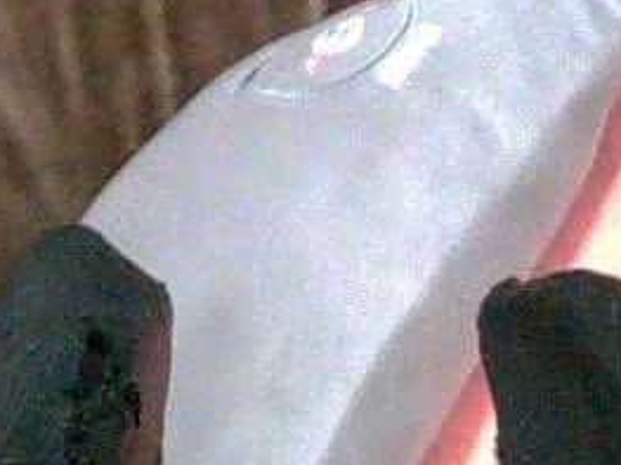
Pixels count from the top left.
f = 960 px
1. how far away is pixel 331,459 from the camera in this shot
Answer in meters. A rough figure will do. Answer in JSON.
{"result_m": 0.32}
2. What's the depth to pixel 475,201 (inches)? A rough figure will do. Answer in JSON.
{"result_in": 14}
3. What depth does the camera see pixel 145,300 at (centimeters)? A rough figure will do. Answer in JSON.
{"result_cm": 9}
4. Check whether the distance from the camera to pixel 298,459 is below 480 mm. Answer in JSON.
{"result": true}
